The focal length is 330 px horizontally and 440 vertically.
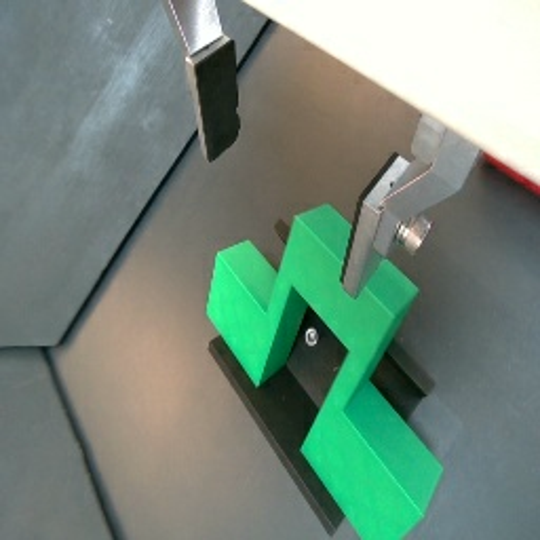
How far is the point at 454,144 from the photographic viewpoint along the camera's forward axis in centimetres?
8.0

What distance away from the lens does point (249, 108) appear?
0.316 meters

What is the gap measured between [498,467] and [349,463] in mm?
93

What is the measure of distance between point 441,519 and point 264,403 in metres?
0.118

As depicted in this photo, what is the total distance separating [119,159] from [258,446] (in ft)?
0.772

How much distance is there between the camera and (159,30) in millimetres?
306

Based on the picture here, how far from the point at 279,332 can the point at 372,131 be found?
5.91 inches

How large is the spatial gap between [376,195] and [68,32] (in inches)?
12.39

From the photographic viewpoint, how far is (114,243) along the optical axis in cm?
32.7

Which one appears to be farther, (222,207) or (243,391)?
(222,207)

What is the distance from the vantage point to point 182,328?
0.291m

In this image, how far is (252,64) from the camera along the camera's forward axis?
327 millimetres

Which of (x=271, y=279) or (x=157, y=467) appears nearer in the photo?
(x=271, y=279)

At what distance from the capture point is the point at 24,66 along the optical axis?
28.8 centimetres

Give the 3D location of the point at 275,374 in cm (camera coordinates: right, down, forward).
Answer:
(0.8, 5.6, 23.5)

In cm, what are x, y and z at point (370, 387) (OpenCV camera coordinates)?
(6.2, 5.1, 19.1)

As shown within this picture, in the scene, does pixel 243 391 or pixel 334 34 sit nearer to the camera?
pixel 334 34

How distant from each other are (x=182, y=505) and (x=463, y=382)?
214 millimetres

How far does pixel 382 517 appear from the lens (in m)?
0.169

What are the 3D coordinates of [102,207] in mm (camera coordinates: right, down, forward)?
(-158, -45, 319)

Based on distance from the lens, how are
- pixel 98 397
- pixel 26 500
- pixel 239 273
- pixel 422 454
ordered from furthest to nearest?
pixel 98 397 > pixel 26 500 > pixel 239 273 > pixel 422 454

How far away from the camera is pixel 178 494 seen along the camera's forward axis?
0.259 meters

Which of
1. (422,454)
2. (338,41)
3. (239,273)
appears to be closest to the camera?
(338,41)
